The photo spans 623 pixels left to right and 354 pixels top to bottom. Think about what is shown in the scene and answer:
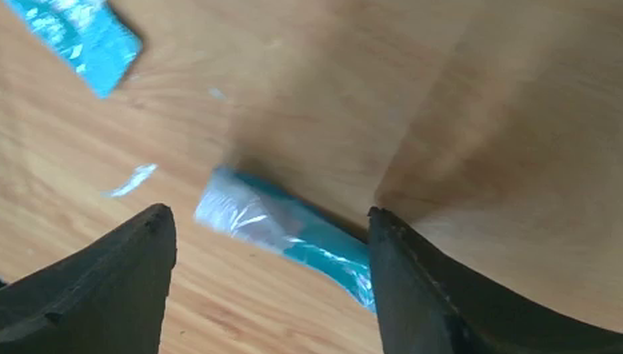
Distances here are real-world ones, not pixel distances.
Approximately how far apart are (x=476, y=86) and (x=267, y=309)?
113 mm

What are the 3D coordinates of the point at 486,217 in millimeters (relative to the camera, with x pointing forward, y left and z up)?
(137, -41, -9)

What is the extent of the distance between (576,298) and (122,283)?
0.351 feet

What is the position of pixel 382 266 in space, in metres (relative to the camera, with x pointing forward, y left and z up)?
(0.138, -0.017, -0.021)

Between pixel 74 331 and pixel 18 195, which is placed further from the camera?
pixel 18 195

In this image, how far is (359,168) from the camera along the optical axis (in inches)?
5.60

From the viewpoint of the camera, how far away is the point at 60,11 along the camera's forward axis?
0.142 meters

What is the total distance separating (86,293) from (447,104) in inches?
3.12

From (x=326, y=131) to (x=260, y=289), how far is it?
73 millimetres

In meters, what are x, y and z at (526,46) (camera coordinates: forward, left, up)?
(0.108, -0.041, 0.025)

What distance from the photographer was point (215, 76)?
14.1cm

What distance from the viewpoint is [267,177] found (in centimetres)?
15.6

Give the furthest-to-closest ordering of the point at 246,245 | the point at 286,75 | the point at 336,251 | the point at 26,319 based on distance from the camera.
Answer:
the point at 246,245 → the point at 336,251 → the point at 286,75 → the point at 26,319

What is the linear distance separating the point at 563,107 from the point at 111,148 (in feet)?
0.417

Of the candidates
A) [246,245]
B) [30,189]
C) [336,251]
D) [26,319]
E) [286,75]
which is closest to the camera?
[26,319]

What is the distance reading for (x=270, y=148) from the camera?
149mm

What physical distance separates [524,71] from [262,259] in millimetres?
101

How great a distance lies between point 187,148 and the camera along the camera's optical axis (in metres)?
0.161

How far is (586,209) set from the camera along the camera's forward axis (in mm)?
126

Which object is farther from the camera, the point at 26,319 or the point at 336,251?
the point at 336,251

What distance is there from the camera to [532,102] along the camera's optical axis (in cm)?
11.5

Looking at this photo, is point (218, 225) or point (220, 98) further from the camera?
point (218, 225)

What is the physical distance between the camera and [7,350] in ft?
0.213
